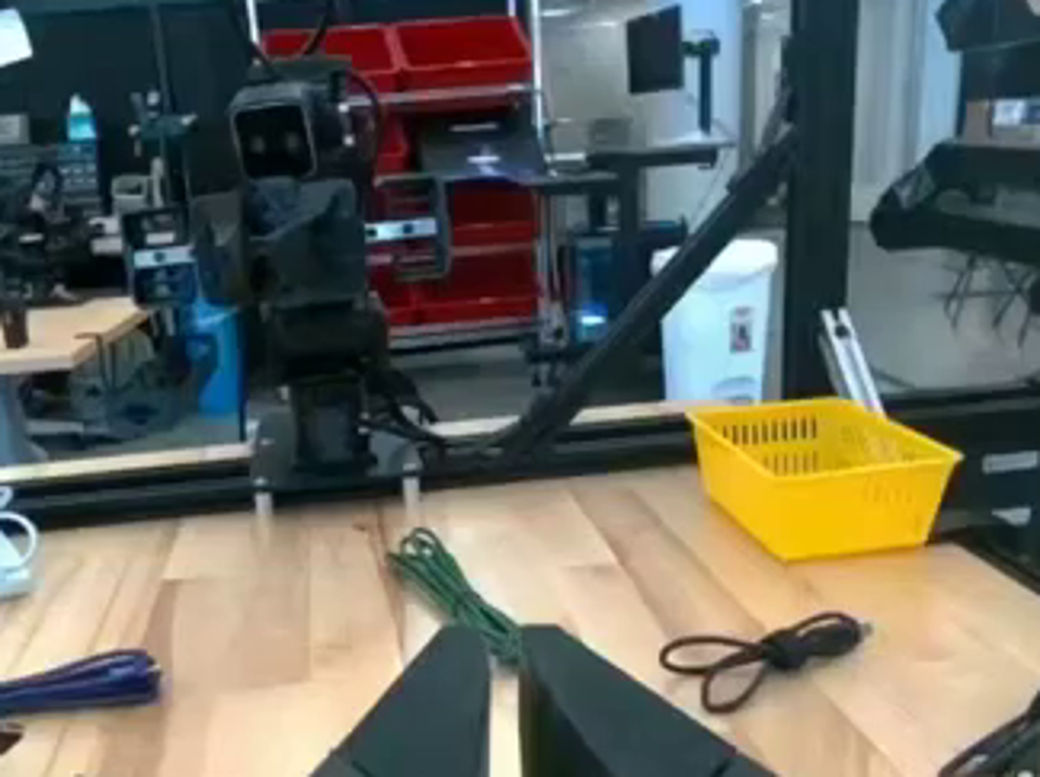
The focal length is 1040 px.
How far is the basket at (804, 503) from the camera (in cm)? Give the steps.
Real size ≈ 15.0 cm
Opposite edges: (705, 488), (950, 468)
Size in the image = sqrt((950 - 705)^2 + (488 - 468)^2) = 246 px
Depth = focal length * real size / size in the image = 1040 * 15.0 / 246 = 63.4 cm
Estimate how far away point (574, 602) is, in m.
0.575
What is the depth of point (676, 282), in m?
0.742
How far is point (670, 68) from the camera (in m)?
3.571
